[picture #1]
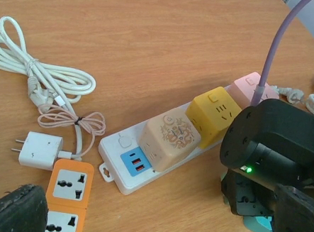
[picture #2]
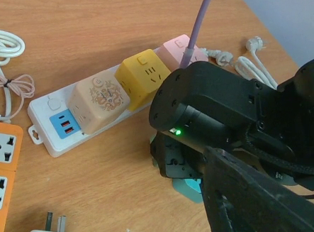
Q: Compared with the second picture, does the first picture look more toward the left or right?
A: left
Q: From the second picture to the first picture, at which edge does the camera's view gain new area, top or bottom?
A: top
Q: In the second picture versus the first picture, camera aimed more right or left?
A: right
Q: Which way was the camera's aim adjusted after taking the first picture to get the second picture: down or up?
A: down
